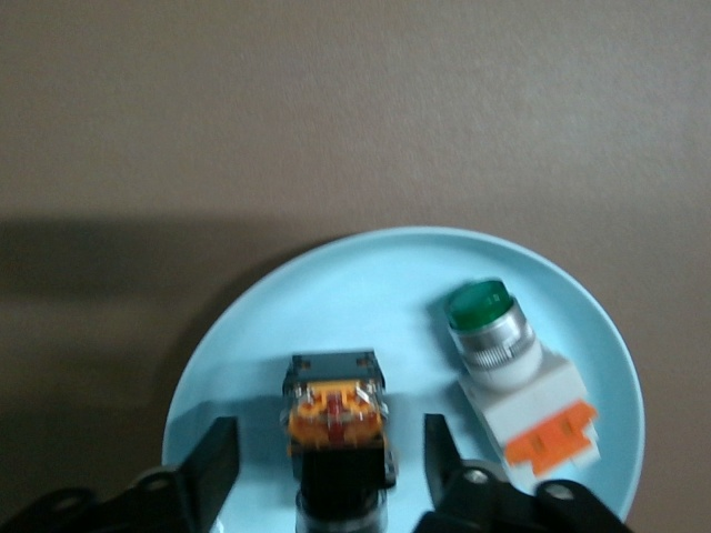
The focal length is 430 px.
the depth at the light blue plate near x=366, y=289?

Around 15.8 cm.

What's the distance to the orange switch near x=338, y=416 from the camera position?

Close to 14.1 cm.

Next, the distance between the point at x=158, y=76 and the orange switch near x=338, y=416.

It comes to 12.6 cm.

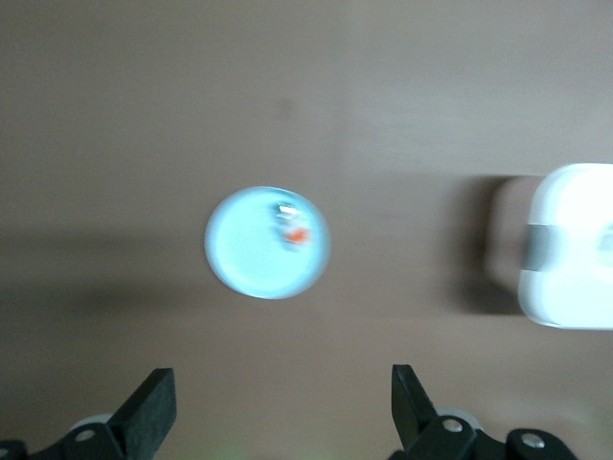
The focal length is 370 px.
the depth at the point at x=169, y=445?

Around 66.1 cm.

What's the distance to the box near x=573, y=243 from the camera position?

Close to 51.3 cm.

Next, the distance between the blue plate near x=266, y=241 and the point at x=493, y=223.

It comes to 40.0 cm.

